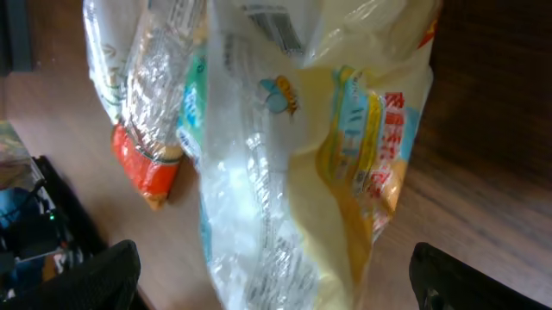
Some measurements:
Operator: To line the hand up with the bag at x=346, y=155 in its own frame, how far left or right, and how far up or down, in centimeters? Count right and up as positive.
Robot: (2.7, 2.8)
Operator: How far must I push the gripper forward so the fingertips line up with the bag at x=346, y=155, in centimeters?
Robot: 2.2
